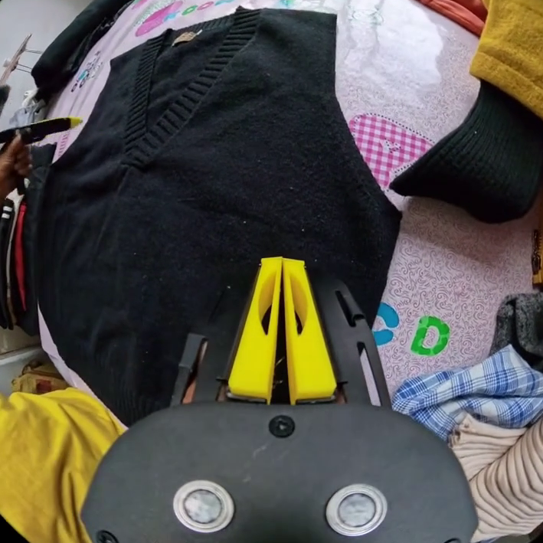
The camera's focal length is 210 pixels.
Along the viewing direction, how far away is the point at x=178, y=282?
18.0 cm

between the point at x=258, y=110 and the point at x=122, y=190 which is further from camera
the point at x=122, y=190

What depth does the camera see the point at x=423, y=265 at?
13.8 cm

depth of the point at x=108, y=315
21.8 cm

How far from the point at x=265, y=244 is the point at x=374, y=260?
8.2 cm

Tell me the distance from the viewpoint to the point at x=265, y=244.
16.0 cm

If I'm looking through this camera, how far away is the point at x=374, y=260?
14.2 cm

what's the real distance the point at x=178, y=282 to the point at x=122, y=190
13.0 cm

